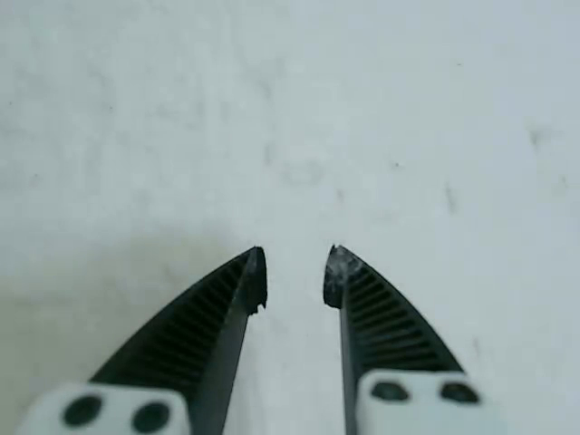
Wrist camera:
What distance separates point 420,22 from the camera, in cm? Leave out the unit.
23.4
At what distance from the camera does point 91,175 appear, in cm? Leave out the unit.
15.5
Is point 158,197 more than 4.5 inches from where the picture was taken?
Yes
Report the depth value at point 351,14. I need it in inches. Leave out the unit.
8.6
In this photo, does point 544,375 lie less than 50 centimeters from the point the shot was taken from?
Yes
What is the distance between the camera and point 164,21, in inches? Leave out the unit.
7.1
